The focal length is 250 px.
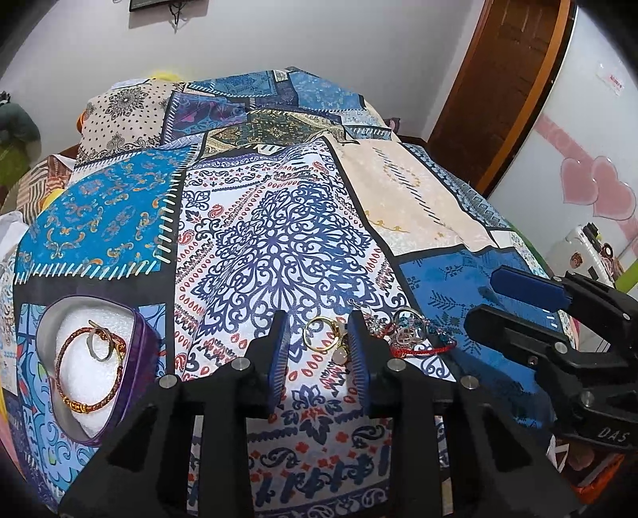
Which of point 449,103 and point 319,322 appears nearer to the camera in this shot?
point 319,322

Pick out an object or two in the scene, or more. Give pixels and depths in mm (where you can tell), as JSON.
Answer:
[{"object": "patchwork bedspread", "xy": [279, 223], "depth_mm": 161}, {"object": "purple heart-shaped box", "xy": [136, 359], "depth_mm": 97}, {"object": "gold ring", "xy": [319, 335]}, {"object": "red-gold braided bracelet", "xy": [70, 383]}, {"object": "silver ring", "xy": [100, 345]}, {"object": "wooden door", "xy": [499, 80]}]

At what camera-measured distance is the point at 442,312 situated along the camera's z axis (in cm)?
13.7

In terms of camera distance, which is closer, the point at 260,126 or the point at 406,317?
the point at 406,317

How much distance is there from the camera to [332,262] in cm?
14.7

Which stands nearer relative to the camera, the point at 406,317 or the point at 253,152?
the point at 406,317

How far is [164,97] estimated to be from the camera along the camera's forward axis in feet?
1.222

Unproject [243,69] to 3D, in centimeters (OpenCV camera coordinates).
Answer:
(-41.9, -102.5, 99.8)

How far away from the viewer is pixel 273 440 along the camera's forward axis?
0.262 feet

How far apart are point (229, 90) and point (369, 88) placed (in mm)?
1283

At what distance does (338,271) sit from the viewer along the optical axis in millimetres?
144

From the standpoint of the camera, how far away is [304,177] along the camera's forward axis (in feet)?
0.645

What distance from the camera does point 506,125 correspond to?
1081 mm

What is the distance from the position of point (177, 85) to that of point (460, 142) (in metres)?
1.886

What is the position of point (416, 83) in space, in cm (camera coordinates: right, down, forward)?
(75.5, -135.5, 144.5)

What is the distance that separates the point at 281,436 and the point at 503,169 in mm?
1317

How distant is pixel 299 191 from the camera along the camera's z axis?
18.4 centimetres

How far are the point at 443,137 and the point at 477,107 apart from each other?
454 mm
